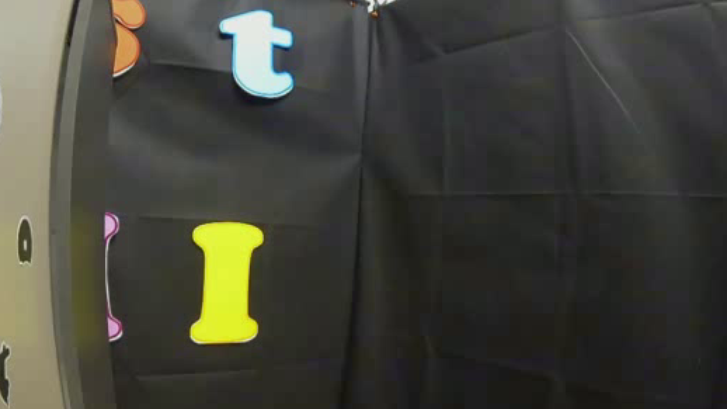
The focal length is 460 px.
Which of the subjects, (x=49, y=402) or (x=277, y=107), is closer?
(x=49, y=402)

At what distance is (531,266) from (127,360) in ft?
3.046

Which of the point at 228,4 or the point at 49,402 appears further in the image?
the point at 228,4

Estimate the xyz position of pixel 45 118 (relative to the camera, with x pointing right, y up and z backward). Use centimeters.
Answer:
(-29.5, 10.3, -34.6)

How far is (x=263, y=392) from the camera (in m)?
1.088

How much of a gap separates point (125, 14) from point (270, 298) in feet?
3.002

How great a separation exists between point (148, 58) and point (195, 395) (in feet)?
3.199

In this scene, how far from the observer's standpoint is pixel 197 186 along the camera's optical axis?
3.355 ft

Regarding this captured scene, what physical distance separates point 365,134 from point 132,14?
747 millimetres

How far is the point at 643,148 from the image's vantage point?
0.677 m

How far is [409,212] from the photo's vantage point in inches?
44.47

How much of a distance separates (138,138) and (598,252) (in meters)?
1.002

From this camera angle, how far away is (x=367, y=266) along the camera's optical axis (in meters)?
1.229

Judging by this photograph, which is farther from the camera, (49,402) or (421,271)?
(421,271)

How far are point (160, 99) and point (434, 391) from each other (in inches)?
40.14

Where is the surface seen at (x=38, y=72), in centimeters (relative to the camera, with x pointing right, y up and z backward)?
(-27.4, 14.3, -30.6)

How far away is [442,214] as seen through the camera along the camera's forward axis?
104.1 centimetres

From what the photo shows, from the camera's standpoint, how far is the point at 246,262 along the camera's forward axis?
1085 mm

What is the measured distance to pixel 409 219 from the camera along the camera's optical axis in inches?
44.31

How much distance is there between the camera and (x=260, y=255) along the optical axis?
1107 mm

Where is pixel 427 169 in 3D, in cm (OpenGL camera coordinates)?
(15.8, 9.8, -109.6)
